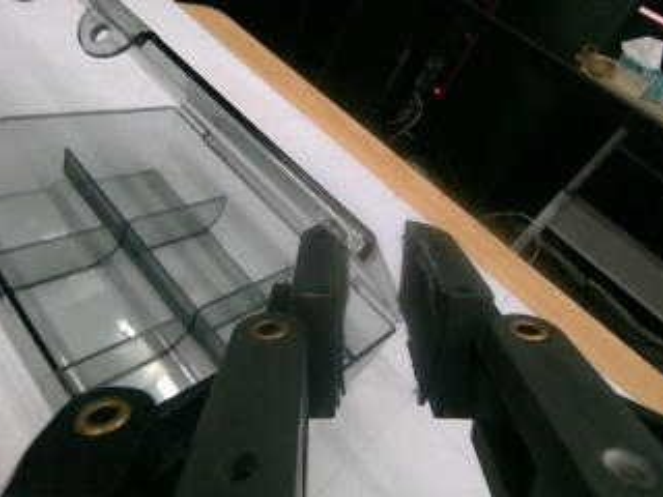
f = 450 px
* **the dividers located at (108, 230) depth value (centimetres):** 21
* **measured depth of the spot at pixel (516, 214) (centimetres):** 159
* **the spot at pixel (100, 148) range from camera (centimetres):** 25
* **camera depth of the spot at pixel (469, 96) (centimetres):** 178
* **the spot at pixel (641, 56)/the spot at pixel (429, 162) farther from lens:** spot at pixel (429, 162)
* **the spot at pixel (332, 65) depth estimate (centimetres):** 148
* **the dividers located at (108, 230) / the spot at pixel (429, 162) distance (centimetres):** 193
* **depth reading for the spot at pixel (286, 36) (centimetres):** 137
